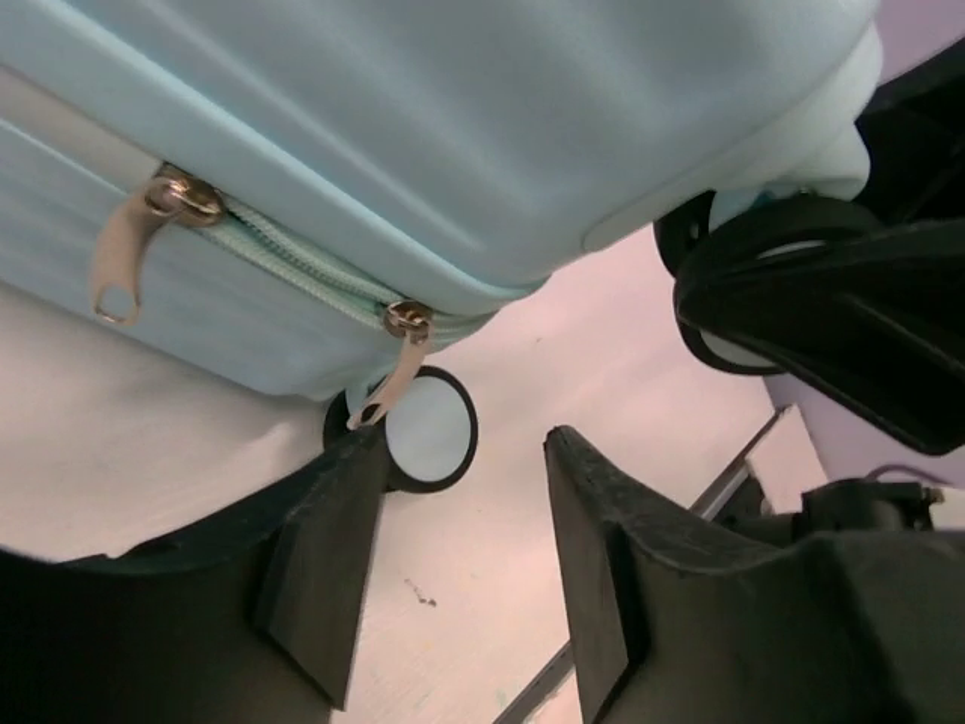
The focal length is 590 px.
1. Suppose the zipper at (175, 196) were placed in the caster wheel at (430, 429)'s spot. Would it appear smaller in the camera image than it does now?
yes
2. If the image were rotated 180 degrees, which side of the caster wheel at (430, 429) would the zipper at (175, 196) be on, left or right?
right
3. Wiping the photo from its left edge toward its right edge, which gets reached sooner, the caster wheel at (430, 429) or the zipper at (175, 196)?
the zipper
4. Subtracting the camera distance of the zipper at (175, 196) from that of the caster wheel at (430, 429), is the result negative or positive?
positive
